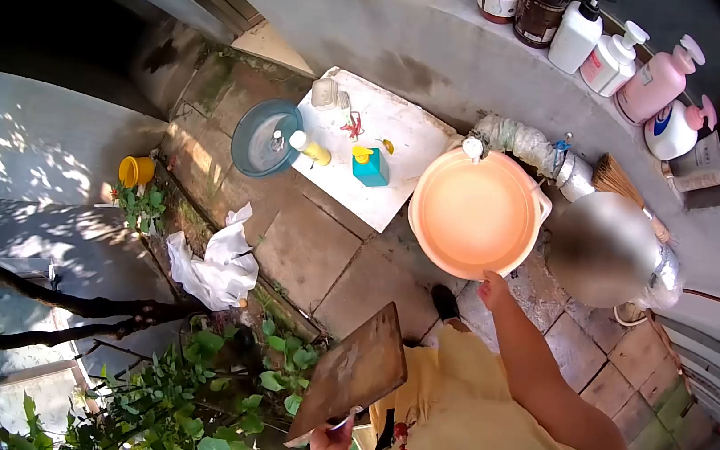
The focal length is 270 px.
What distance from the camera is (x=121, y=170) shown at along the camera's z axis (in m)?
1.59

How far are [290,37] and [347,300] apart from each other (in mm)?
1347

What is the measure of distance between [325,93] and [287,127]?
211mm

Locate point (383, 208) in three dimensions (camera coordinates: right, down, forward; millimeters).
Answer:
(78, -55, 931)

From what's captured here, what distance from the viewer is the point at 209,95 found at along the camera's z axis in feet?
5.75

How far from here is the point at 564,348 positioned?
3.306 feet

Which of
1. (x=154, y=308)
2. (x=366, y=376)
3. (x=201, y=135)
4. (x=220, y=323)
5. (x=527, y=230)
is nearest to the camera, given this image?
(x=366, y=376)

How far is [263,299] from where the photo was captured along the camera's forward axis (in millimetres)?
1408

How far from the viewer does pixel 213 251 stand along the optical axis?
59.43 inches

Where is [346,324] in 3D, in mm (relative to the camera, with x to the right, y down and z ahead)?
(-71, 516, 1354)

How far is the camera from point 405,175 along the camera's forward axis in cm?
91.6

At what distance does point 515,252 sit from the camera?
669mm

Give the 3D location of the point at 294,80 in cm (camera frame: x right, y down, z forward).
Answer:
(-41.0, -90.3, 150.7)

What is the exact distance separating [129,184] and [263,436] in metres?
2.16

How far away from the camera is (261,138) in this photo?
42.70 inches

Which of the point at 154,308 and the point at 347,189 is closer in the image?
the point at 347,189

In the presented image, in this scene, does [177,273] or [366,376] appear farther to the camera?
[177,273]

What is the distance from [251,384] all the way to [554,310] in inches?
70.31

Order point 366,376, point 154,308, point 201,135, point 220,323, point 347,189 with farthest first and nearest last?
point 201,135, point 220,323, point 154,308, point 347,189, point 366,376

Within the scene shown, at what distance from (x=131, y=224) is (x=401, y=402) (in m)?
2.04

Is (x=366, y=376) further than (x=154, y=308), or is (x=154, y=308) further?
(x=154, y=308)

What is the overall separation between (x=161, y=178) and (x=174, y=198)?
1.179ft

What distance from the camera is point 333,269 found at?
1.39 metres
